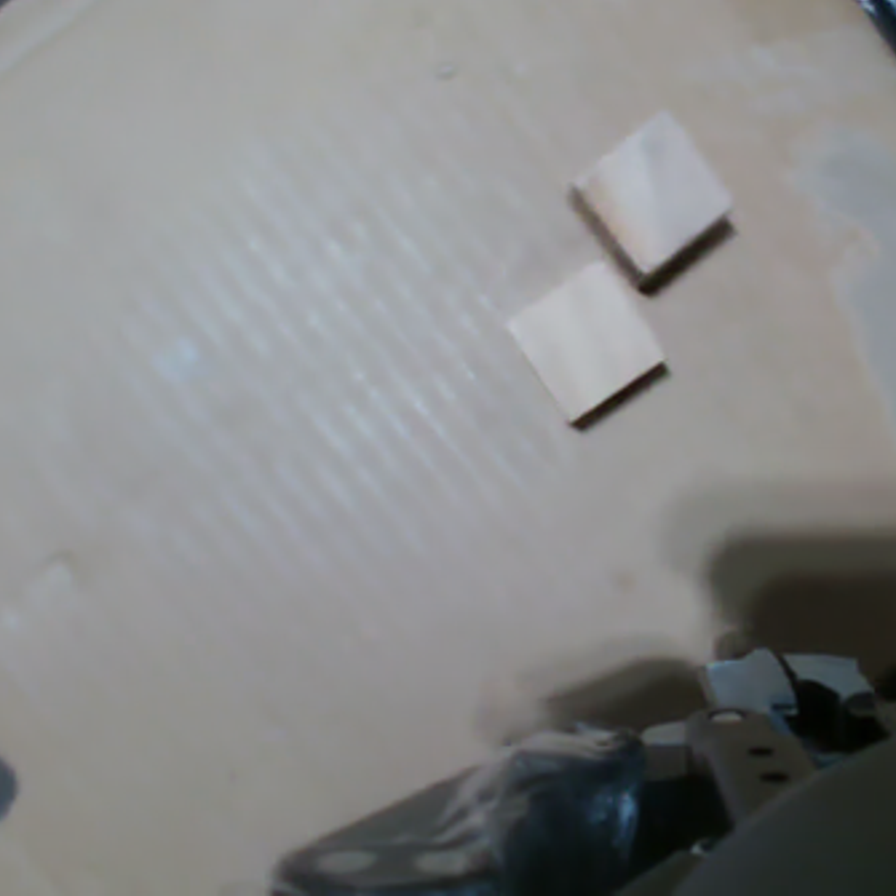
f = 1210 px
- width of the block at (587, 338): 1.1 inches.
